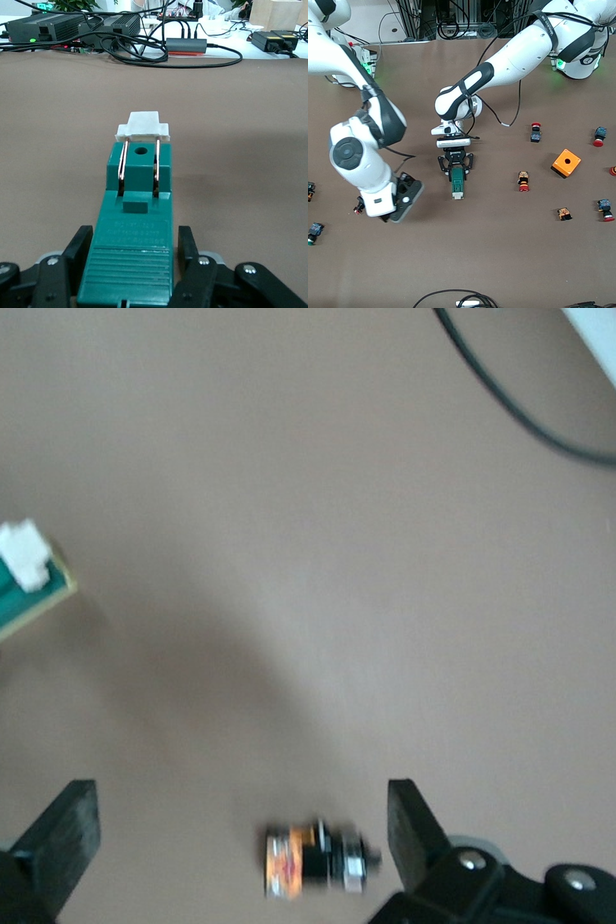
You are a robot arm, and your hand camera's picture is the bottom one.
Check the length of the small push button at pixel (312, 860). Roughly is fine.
0.08 m
